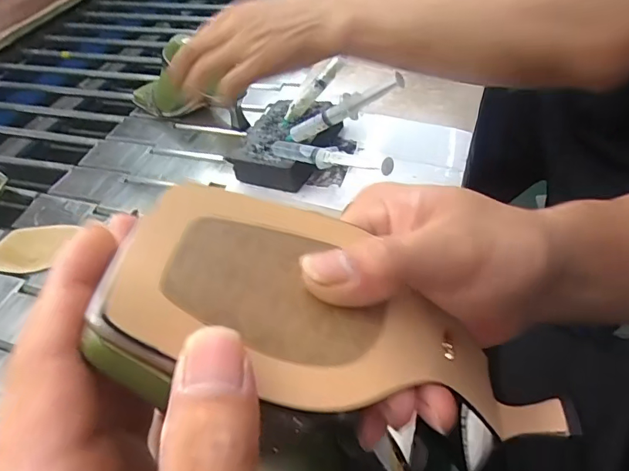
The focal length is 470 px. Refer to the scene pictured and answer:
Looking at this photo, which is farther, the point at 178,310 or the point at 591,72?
the point at 591,72

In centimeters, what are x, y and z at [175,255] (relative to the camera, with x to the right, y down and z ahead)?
(-4.4, 0.6, 15.3)

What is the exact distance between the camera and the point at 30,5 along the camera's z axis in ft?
3.953

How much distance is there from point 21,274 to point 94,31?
74.2 centimetres

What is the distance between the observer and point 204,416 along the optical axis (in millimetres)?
116

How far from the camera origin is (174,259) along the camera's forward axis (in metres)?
0.152

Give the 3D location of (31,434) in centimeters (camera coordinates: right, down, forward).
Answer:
(-6.7, 4.8, 11.8)

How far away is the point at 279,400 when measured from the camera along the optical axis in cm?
14.4

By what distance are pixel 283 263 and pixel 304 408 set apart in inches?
2.02

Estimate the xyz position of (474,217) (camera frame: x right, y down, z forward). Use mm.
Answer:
(66, -7, 189)

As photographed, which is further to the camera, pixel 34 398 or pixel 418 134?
pixel 418 134

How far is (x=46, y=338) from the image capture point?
130 mm

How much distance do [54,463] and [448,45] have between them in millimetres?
397

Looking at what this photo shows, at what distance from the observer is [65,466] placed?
0.389 ft

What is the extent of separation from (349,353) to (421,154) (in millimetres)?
399

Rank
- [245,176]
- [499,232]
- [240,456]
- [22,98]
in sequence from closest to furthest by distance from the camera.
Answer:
1. [240,456]
2. [499,232]
3. [245,176]
4. [22,98]

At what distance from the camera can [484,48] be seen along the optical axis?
0.397 m

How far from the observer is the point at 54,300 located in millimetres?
136

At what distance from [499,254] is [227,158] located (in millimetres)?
385

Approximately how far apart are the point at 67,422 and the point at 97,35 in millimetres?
1143

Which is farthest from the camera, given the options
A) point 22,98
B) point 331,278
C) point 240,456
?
point 22,98

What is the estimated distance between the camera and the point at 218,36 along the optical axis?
413 millimetres

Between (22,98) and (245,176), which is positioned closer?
(245,176)
